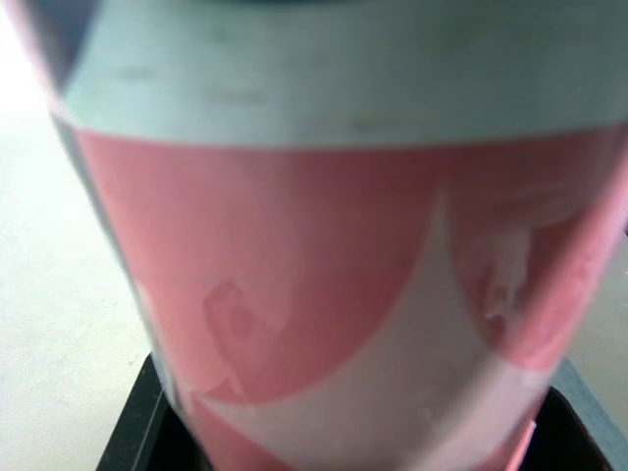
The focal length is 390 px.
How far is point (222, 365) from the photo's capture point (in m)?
0.09

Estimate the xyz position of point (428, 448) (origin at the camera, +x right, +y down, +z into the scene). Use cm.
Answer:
(2.8, 5.2, 9.3)

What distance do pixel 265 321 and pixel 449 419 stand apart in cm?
5.5

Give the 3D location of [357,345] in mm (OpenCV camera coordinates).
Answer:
(12, 31, 109)

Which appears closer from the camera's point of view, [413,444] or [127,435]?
[127,435]

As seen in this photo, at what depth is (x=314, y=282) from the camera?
11.7cm

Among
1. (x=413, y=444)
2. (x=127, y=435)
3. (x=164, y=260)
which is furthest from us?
(x=164, y=260)

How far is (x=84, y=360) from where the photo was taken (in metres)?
0.12

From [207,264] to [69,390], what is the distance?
0.175ft

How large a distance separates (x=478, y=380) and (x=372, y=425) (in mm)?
35

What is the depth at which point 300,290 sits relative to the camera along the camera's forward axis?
0.376 ft

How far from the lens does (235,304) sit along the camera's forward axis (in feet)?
0.37

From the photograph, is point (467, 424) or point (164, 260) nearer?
point (467, 424)

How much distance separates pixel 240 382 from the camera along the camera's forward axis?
93mm

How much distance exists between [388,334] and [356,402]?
22 millimetres

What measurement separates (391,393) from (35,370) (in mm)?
105

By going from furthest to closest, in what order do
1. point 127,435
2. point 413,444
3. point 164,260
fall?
point 164,260
point 413,444
point 127,435

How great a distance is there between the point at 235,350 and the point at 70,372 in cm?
5.8

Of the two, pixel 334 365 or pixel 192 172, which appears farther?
pixel 192 172

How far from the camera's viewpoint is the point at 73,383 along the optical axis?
113mm

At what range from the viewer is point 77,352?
0.12m

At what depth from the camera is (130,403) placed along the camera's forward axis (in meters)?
0.07

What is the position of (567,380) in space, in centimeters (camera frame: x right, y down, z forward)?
(5.1, 2.9, 7.6)
